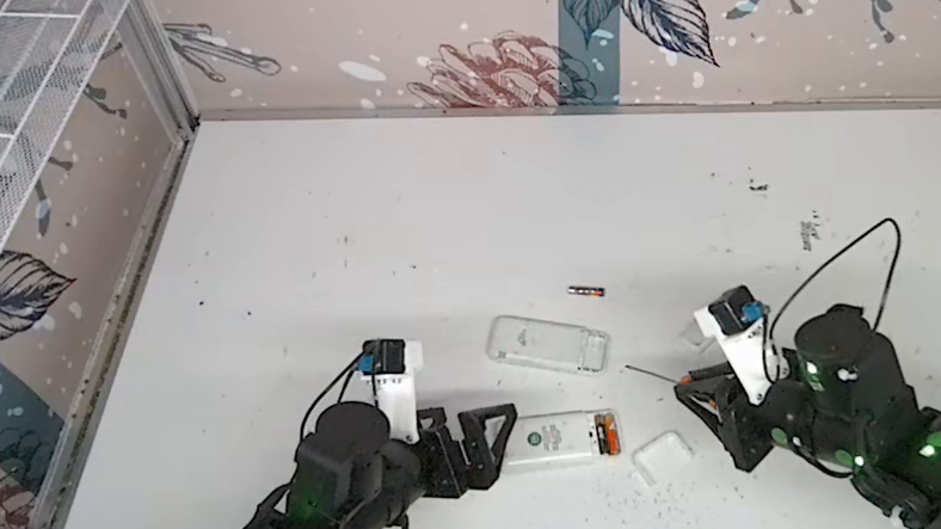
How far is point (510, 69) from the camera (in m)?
1.235
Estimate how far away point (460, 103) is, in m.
1.280
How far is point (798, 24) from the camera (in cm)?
118.1
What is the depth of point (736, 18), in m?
1.176
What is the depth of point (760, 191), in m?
1.147
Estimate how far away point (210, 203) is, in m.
1.147
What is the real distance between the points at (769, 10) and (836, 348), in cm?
64.1
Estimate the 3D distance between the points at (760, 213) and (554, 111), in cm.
32.9
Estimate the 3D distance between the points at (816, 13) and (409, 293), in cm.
65.2
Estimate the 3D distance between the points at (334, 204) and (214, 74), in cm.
27.9
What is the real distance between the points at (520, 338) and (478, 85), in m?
0.421
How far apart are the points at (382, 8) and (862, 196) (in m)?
0.679
